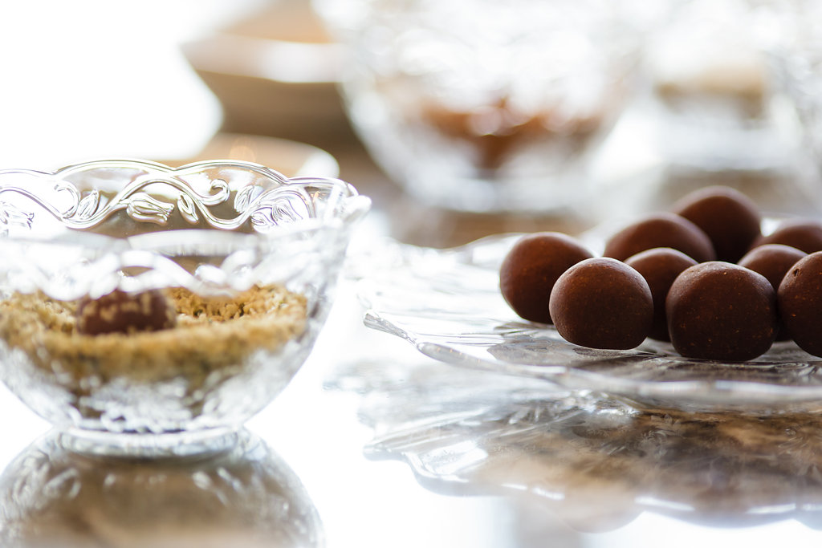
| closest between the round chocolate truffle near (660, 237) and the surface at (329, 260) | surface at (329, 260) |
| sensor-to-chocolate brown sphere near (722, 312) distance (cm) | 38.0 |
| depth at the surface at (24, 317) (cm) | 35.2 |
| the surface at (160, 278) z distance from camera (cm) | 34.8 |
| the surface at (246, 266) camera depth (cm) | 35.5 |
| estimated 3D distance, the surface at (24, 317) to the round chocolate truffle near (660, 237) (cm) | 17.8 |
